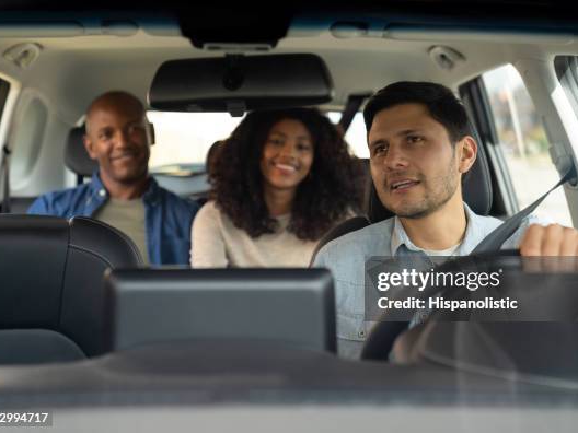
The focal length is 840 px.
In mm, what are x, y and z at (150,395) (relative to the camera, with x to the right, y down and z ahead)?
(-142, 183, 866)

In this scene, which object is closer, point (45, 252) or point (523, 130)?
point (523, 130)

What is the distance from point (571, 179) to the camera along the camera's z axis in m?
1.25

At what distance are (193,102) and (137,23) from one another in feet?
0.95

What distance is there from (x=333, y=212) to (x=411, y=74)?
57 cm

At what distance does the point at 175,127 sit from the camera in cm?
160

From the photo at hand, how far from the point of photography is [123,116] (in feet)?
7.79

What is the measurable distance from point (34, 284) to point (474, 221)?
895mm

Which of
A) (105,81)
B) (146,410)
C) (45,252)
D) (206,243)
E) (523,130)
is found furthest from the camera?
(105,81)

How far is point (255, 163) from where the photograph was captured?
2.28 m

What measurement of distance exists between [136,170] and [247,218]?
13.7 inches

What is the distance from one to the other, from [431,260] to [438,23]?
1.06 feet

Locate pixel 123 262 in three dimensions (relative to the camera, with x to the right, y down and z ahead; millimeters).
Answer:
(-322, 90, 1643)

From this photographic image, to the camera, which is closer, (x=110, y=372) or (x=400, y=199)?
(x=110, y=372)

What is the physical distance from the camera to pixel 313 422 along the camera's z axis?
85 centimetres

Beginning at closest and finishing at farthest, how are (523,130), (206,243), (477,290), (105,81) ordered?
1. (477,290)
2. (523,130)
3. (206,243)
4. (105,81)

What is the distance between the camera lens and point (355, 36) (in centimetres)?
122

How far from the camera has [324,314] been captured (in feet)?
3.32

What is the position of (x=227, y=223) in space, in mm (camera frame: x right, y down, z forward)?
(-160, 18, 2179)

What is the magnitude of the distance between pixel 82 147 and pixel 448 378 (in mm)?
1944

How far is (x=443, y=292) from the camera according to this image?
3.67 ft

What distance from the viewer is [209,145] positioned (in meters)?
1.80

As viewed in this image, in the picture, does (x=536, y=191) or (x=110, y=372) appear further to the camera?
(x=536, y=191)
